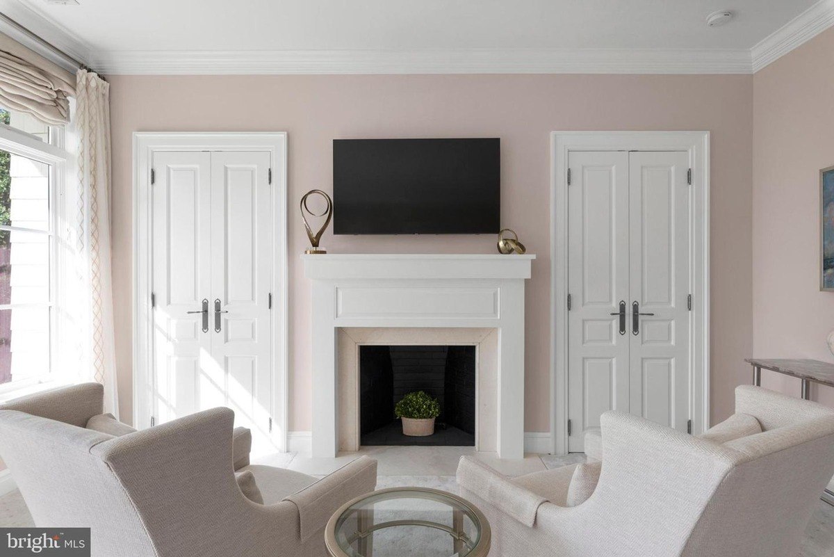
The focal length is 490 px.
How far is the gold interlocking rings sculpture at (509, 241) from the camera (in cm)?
327.5
